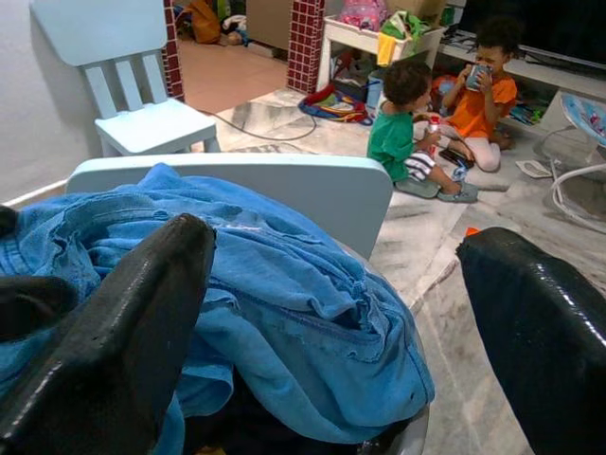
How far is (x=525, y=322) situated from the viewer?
76 mm

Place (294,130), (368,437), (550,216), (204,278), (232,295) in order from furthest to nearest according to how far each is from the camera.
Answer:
(294,130)
(550,216)
(368,437)
(232,295)
(204,278)

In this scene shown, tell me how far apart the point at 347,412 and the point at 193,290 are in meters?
0.198

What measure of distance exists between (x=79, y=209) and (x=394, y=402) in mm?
227

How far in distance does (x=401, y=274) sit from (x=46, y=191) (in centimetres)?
111.2

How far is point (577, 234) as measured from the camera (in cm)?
134.1

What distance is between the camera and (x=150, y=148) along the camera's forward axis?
1.057m

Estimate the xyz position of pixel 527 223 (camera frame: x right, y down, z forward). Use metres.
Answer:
(0.793, -0.009, 1.370)

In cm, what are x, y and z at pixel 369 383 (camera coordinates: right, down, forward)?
(4.2, 10.2, 24.9)

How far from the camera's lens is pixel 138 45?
3.779ft

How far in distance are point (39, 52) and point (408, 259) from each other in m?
1.193

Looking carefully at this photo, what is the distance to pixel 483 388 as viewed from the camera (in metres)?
0.918

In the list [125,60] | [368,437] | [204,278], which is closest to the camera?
[204,278]

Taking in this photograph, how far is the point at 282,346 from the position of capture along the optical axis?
231 mm

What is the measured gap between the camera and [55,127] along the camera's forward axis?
3.724 feet

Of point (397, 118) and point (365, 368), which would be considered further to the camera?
point (397, 118)

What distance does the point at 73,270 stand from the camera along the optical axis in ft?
0.669

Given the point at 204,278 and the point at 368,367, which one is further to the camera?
the point at 368,367

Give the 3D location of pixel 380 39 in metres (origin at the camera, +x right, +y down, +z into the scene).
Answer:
(0.323, -0.796, 1.645)

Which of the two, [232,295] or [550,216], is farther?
[550,216]

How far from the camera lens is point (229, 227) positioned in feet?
0.781

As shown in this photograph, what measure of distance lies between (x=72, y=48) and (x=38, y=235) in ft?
3.542

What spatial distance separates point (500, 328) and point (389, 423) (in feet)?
0.667
